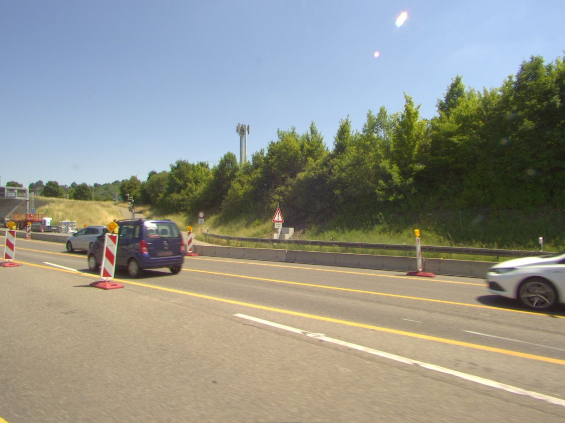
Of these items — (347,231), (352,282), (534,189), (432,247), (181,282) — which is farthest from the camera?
(347,231)

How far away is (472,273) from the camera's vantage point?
1155 centimetres

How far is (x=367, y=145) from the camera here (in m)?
27.0

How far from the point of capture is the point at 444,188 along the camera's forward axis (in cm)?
2519

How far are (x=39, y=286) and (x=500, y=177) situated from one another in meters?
23.6

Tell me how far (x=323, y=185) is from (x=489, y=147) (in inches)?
507

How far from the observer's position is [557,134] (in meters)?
18.5

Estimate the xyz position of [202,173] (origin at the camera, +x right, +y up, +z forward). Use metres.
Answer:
(-17.58, 8.04, 76.74)

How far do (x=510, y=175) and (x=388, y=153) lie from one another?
8.34 metres

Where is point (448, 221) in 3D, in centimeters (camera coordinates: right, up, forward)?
(1063, -59, 2198)

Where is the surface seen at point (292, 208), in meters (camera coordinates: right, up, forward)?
(0.98, 0.28, 34.11)

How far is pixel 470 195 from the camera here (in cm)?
2259

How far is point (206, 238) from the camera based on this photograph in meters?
33.9

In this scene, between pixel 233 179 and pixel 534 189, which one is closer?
pixel 534 189

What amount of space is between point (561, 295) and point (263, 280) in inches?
266

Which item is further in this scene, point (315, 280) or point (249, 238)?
point (249, 238)

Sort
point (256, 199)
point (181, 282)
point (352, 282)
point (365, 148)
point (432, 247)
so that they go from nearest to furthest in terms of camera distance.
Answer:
point (181, 282)
point (352, 282)
point (432, 247)
point (365, 148)
point (256, 199)

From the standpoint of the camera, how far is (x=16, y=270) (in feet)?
36.0

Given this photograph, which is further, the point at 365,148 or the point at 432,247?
the point at 365,148

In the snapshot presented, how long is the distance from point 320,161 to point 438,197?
11023 millimetres

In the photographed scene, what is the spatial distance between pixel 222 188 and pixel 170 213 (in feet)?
63.5

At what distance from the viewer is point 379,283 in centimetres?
993

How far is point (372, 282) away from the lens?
9.91 m
